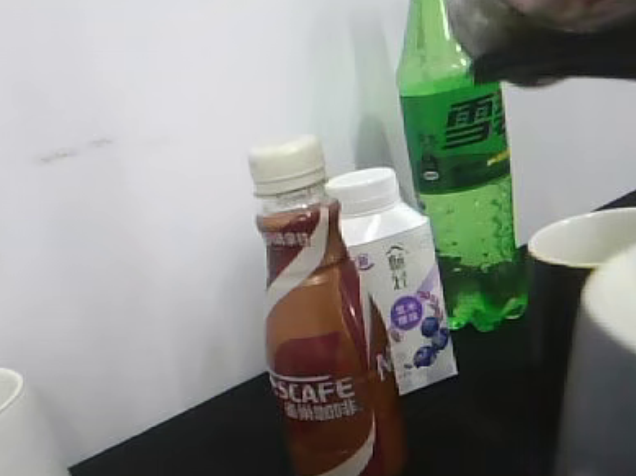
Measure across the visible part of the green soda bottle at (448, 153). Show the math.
Real span ≈ 5.6 cm
Edge pixels: (410, 160), (507, 144)
Apparent span = √((507 − 410)² + (160 − 144)²) = 98 px
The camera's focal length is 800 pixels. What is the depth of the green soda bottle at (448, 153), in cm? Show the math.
Depth = focal length × real span / apparent span = 800 × 5.6 / 98 = 45.7 cm
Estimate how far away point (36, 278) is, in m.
0.42
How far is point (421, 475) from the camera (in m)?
0.36
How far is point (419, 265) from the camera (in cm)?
42.8
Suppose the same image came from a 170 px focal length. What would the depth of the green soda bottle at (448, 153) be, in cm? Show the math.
Depth = focal length × real span / apparent span = 170 × 5.6 / 98 = 9.7 cm
